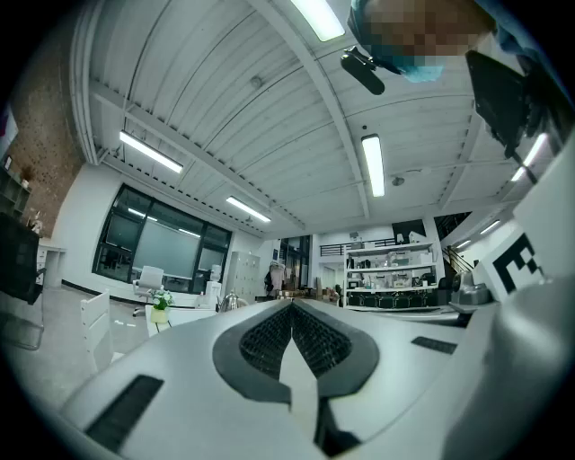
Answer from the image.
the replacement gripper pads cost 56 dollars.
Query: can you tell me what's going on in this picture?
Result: it's a wide fisheye view from a gripper looking across a bright indoor space with a white ribbed ceiling, long lights, shelves and white chairs, with a person with a blurred face at the top.
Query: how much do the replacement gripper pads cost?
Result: they cost 56 dollars.
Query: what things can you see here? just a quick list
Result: ceiling lights, shelves, white chairs, a plant, windows, gripper
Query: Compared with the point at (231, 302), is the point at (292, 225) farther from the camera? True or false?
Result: True
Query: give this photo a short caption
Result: fisheye view of a bright workspace
